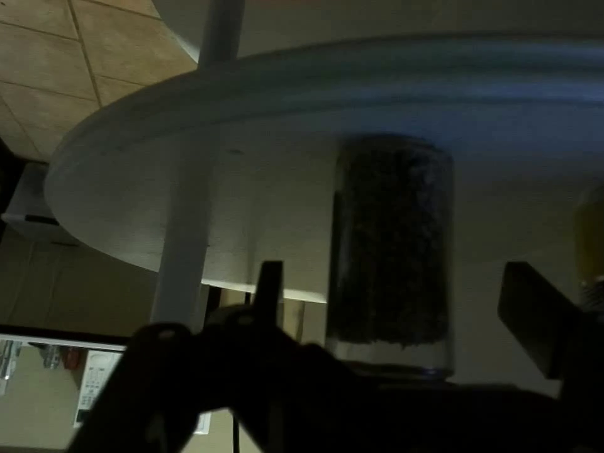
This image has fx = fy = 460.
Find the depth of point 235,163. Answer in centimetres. The camera is 19.8 cm from point 235,163.
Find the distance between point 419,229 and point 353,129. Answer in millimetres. Straight line: 42 mm.
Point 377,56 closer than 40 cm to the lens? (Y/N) Y
